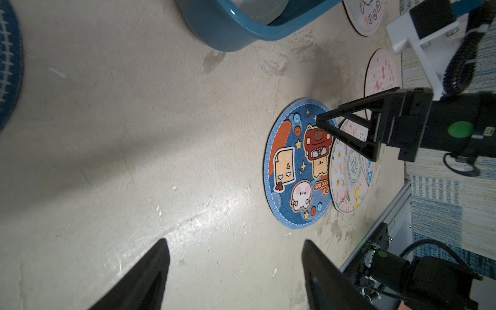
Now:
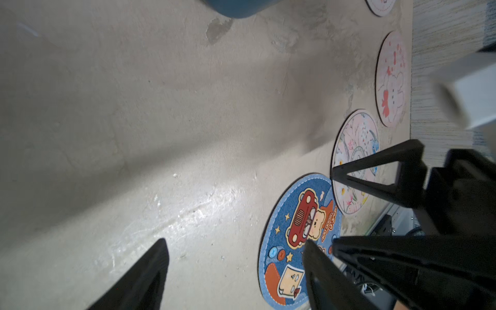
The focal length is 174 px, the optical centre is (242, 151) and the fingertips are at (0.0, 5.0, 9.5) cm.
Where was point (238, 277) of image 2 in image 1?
[233, 282]
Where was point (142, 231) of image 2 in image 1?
[145, 238]
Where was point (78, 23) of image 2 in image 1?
[95, 65]
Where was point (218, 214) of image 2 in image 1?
[214, 222]
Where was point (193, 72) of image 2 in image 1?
[191, 98]
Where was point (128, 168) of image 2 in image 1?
[134, 182]
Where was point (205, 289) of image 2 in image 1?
[202, 293]
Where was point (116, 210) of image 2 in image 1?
[123, 219]
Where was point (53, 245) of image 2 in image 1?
[70, 249]
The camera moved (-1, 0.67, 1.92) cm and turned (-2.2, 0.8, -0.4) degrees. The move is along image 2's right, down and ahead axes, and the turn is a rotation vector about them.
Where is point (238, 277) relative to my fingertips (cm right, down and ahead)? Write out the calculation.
Same point in image 1: (233, 282)
Lens distortion: small
Corrected for the turn = (233, 282) rotated by (2.2, -0.8, 0.4) degrees = (230, 272)
Shift in x = 230 - 238 = -8 px, too small to triangulate
Estimated depth ≈ 18.6 cm
Right of the camera ≈ -0.5 cm
Down from the camera ≈ 12.7 cm
From the fingertips = (right, down, depth) - fingertips = (-0.5, 12.7, 18.6) - (0.0, 5.0, 9.5) = (-0.5, 7.7, 9.1) cm
Would closing now pinch that exact spot? no
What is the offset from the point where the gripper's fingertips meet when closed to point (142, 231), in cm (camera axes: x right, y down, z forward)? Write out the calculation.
Same point in image 1: (145, 238)
Lens distortion: small
Corrected for the turn = (145, 238) rotated by (2.2, -0.8, 0.4) degrees = (143, 230)
Shift in x = 143 - 142 = 1 px, too small to triangulate
Estimated depth ≈ 13.1 cm
Right of the camera ≈ -7.5 cm
Down from the camera ≈ 5.7 cm
From the fingertips = (right, down, depth) - fingertips = (-7.5, 5.7, 13.1) - (0.0, 5.0, 9.5) = (-7.5, 0.7, 3.6) cm
Would closing now pinch that exact spot? no
